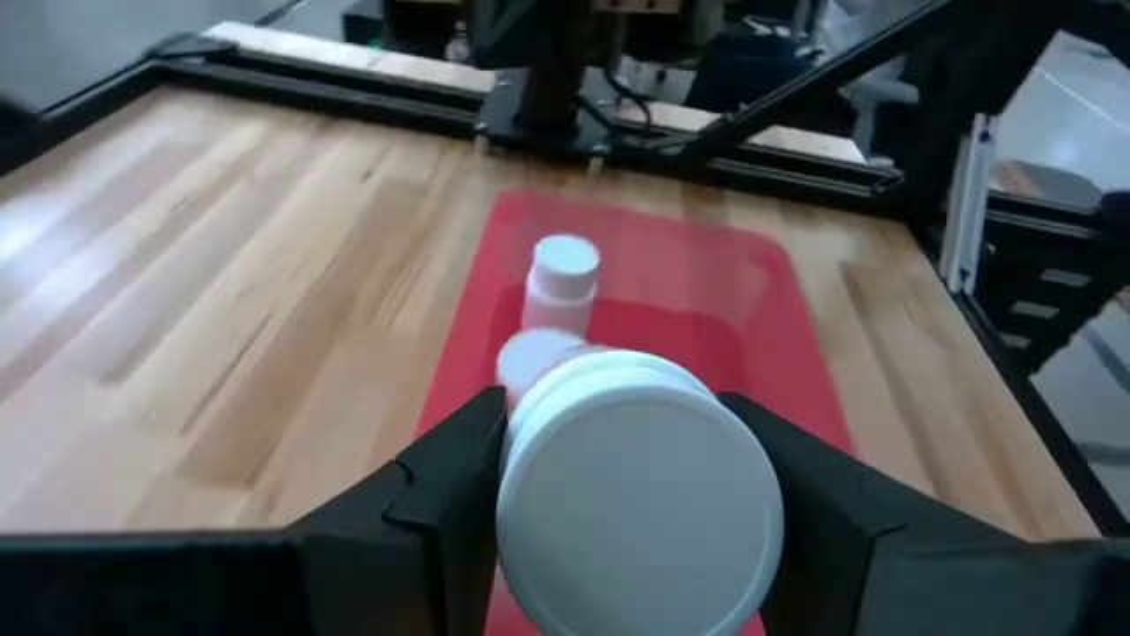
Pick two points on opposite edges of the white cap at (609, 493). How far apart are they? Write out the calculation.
True span ≈ 3.4 cm
Edge pixels: (500, 493), (779, 493)
Apparent span = 779 - 500 = 279 px
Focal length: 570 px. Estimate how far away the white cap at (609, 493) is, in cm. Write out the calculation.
Depth = focal length × true span / apparent span = 570 × 3.4 / 279 = 6.9 cm
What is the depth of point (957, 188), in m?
0.492
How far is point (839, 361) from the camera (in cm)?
39.1
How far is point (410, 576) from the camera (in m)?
0.057
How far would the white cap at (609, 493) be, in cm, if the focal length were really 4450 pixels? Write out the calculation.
Depth = focal length × true span / apparent span = 4450 × 3.4 / 279 = 54.2 cm
